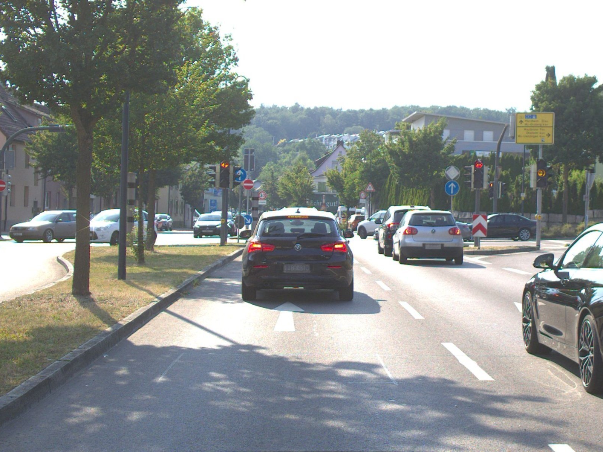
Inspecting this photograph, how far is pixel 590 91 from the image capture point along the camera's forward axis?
3040 inches

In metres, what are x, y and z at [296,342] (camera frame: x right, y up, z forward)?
(-0.06, -1.28, 14.37)

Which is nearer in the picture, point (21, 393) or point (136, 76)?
point (21, 393)

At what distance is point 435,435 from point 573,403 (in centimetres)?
195

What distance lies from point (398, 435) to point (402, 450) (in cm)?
55

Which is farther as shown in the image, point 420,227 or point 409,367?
point 420,227

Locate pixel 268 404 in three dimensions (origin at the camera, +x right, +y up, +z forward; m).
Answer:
(-0.26, -1.36, 9.92)

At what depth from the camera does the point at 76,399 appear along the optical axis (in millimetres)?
10171

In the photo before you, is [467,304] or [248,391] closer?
[248,391]

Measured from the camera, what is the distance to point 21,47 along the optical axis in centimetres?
1623

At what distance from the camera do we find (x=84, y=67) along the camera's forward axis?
16.3 m

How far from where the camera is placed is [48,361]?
11400 millimetres

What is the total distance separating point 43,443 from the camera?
327 inches

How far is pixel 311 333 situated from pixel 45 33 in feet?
18.6

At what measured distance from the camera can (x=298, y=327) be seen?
16069 mm

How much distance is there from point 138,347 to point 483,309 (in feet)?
23.0

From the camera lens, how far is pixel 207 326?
16.1m

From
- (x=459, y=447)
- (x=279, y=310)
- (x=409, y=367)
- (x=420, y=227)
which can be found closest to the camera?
(x=459, y=447)

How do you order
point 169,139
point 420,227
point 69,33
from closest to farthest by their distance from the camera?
point 69,33, point 169,139, point 420,227

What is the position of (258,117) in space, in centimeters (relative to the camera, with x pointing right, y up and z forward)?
(-130, 325, 3904)

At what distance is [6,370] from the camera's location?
10.8 m

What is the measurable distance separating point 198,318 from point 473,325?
144 inches

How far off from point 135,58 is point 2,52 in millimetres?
2299
